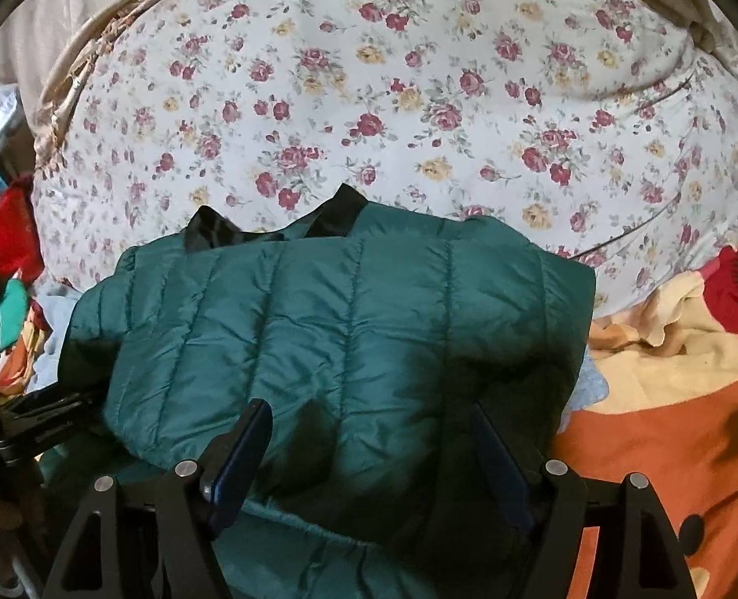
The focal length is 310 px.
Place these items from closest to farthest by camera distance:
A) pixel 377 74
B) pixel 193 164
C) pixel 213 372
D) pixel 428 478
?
pixel 428 478
pixel 213 372
pixel 377 74
pixel 193 164

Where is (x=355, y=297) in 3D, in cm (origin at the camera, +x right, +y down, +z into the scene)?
(-0.7, -0.1, 16.4)

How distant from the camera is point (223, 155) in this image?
0.954 ft

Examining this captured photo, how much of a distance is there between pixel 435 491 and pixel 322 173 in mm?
269

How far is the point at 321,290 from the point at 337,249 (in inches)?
1.15

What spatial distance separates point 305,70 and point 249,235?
0.181 m

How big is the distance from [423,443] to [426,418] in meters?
0.011

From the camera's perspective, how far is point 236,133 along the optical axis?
0.281m

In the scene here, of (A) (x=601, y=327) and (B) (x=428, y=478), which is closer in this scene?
(B) (x=428, y=478)

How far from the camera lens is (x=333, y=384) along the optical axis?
0.144 m

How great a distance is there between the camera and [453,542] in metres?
0.107

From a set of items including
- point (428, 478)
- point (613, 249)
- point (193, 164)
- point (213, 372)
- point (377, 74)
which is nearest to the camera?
point (428, 478)

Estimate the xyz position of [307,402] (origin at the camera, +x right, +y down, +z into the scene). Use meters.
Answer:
(-0.029, 0.049, 0.140)

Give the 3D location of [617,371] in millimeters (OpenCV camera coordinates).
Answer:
(208, 55, 195)

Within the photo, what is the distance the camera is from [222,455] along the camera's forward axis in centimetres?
7.3

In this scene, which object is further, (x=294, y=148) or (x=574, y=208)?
(x=294, y=148)

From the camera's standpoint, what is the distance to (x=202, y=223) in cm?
25.7

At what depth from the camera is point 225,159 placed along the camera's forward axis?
29.1 cm

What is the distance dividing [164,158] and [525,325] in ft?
1.374

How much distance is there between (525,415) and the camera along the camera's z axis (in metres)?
0.125

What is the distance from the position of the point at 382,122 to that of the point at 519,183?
138mm

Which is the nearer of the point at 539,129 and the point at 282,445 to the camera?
the point at 282,445

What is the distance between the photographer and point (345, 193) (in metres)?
0.246
